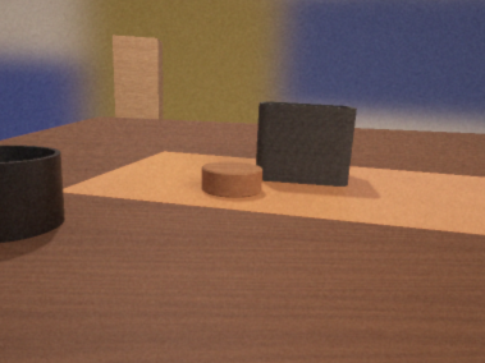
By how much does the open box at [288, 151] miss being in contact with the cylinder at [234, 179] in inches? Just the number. 0.9
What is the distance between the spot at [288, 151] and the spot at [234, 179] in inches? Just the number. 3.3
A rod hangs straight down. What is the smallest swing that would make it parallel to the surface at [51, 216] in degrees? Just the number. 1
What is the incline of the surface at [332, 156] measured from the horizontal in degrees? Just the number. 90
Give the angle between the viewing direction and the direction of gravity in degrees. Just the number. 77
